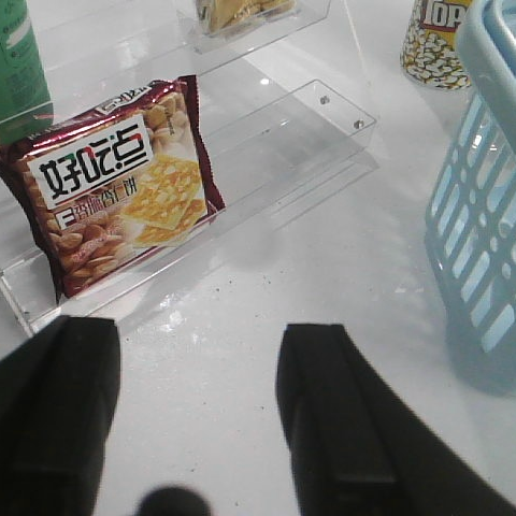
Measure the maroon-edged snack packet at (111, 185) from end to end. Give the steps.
Physical span ~ 13.4 cm
Opposite edges: (30, 224), (201, 143)
Span in the image = sqrt((201 - 30)**2 + (224 - 143)**2) = 189 px
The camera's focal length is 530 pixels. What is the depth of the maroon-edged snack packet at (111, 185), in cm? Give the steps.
Distance from the camera = focal length * physical span / span in the image = 530 * 13.4 / 189 = 37.6 cm
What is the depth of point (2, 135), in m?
0.335
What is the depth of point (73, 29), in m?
0.626
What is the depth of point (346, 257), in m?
0.426
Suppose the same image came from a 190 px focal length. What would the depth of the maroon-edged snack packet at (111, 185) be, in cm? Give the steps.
Distance from the camera = focal length * physical span / span in the image = 190 * 13.4 / 189 = 13.5 cm
